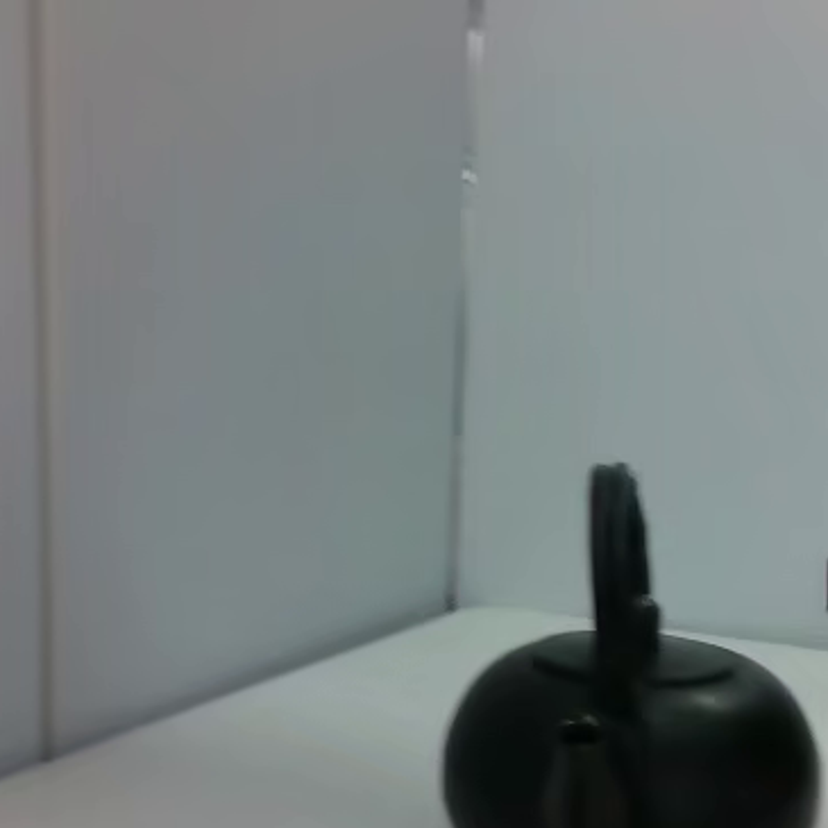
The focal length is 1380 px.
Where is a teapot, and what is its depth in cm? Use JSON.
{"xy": [629, 783], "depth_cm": 43.2}
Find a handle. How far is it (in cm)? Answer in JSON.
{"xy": [618, 556], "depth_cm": 44.5}
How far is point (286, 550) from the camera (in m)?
0.800
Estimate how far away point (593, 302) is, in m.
0.914
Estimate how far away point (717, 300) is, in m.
0.877
